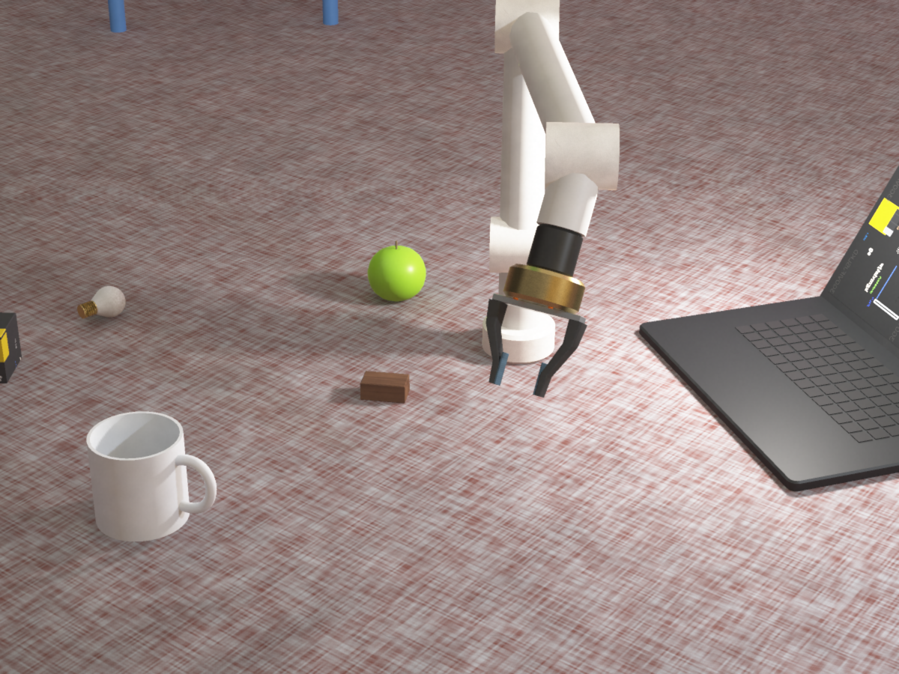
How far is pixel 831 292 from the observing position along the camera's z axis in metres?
1.868

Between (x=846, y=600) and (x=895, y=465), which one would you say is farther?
(x=895, y=465)

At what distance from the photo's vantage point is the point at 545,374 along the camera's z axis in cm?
144.6

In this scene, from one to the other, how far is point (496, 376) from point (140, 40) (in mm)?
1577

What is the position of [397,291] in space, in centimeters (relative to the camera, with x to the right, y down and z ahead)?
(-6.0, -5.3, 185.9)

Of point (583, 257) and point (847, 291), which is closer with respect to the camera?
point (847, 291)

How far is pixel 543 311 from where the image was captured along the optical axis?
1.451m

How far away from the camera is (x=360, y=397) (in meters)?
1.679

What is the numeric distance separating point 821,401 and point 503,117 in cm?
44.5

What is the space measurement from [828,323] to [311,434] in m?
0.615

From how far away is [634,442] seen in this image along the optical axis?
160.7cm

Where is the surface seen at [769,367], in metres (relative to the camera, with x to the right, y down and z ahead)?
(0.345, 0.033, 1.724)

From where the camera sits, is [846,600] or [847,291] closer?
[846,600]

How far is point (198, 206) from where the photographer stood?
214.5cm

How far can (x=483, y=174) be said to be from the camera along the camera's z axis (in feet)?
7.387

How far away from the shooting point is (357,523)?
4.841ft

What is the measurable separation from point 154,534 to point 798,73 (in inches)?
63.15
